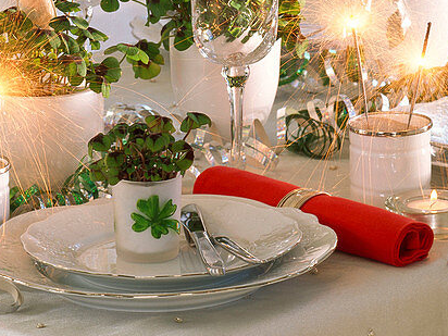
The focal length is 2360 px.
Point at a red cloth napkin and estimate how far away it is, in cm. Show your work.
Position in the image: (331, 213)
Endpoints: (202, 173), (426, 249)
Apparent span = sqrt((426 - 202)^2 + (249 - 173)^2) = 237 px
True span: about 18.1 cm
Depth = focal length * true span / apparent span = 2360 * 18.1 / 237 = 180.2 cm
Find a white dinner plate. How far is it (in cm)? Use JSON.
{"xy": [152, 299], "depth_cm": 169.6}
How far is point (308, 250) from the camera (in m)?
1.757
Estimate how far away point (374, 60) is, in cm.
207.8
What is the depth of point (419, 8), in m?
2.076
